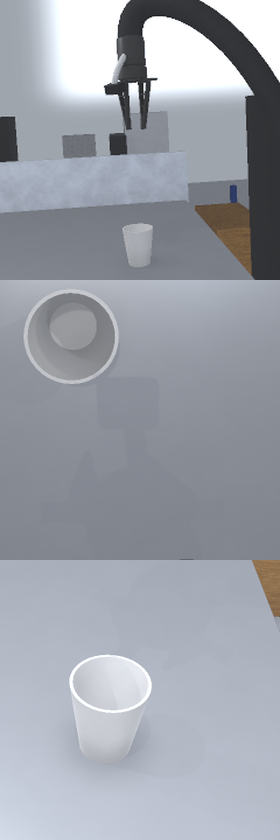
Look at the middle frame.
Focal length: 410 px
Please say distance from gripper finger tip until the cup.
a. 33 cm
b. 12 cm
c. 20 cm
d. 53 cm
a.
